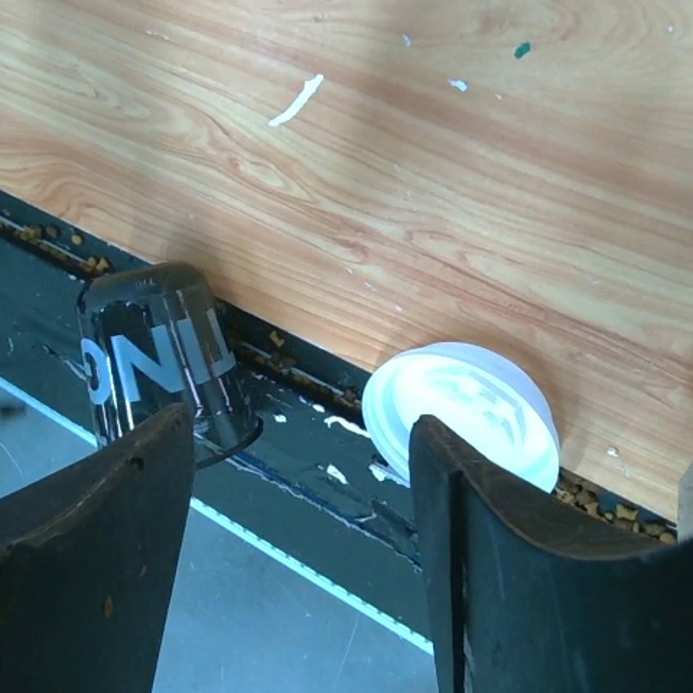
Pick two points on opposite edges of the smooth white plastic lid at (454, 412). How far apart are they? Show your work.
Physical size ≈ 8.7 cm
Endpoints: (361, 405), (552, 421)
Size in pixels = √((552 − 361)² + (421 − 405)²) = 192 px
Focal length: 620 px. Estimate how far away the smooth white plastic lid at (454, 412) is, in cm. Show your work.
Depth = focal length × physical size ÷ size in pixels = 620 × 8.7 ÷ 192 = 28.1 cm
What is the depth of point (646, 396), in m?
0.248
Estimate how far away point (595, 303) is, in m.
0.242
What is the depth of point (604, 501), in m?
0.293
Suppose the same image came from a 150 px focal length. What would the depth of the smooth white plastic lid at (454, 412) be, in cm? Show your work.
Depth = focal length × physical size ÷ size in pixels = 150 × 8.7 ÷ 192 = 6.8 cm
